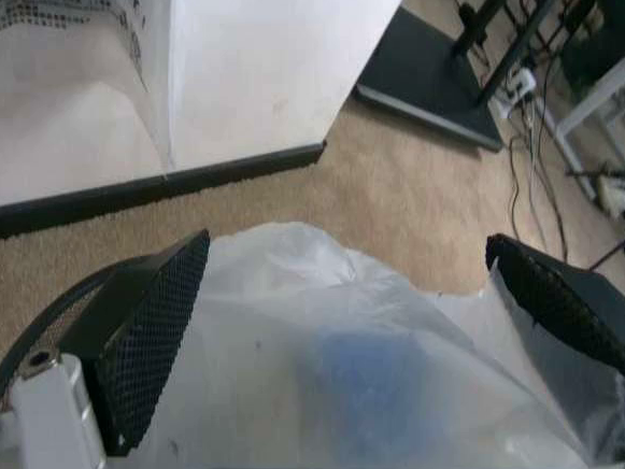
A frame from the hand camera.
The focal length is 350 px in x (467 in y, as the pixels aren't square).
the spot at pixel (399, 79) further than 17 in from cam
Yes.
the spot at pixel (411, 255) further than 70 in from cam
No.
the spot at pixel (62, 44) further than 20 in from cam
No.
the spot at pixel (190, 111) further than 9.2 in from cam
Yes.
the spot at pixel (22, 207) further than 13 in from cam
Yes.
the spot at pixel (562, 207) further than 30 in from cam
Yes.
